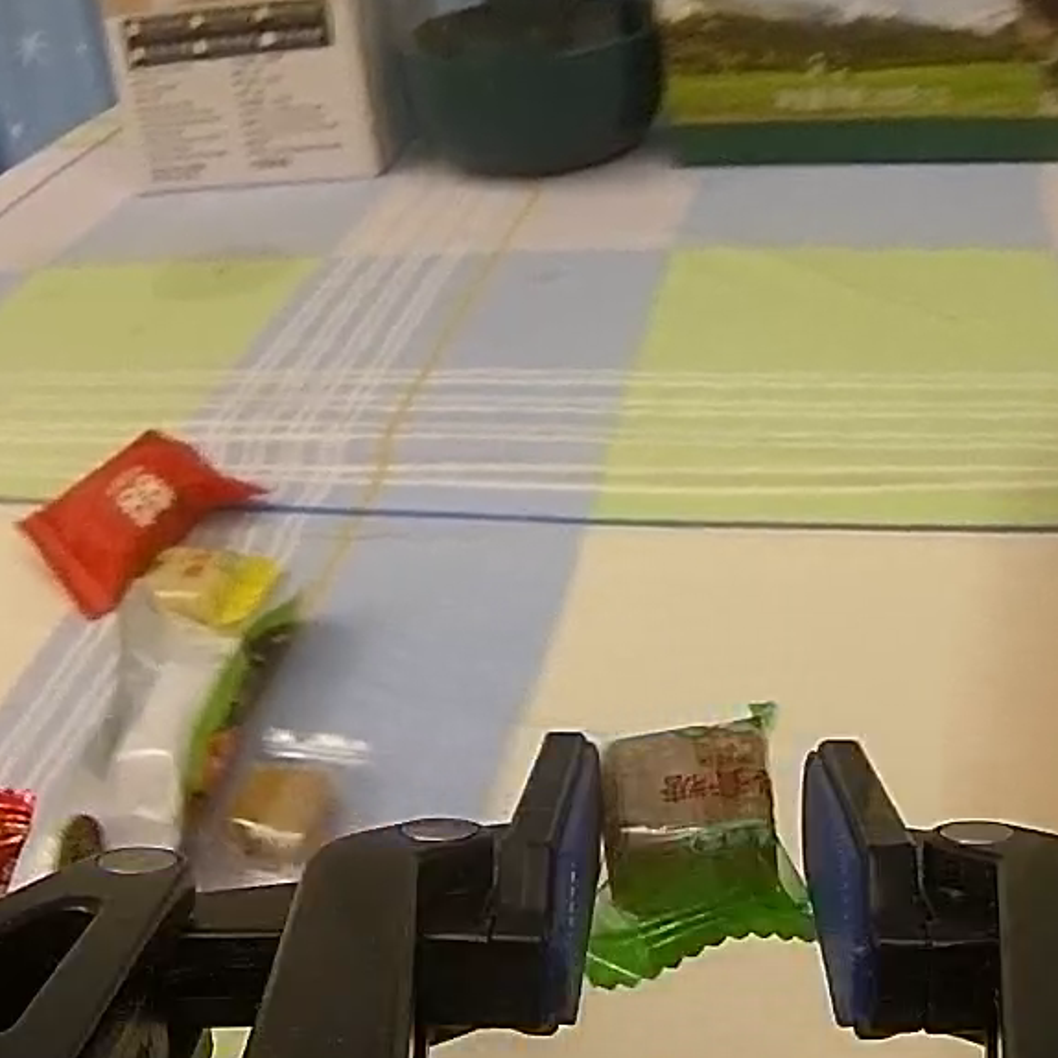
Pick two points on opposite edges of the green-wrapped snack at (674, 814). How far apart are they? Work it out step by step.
Physical span: about 2.3 cm
Edges: (659, 731), (701, 950)
Span in the image = sqrt((701 - 659)^2 + (950 - 731)^2) = 223 px
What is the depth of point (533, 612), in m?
0.358
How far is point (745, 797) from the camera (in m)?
0.132
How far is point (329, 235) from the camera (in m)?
0.583
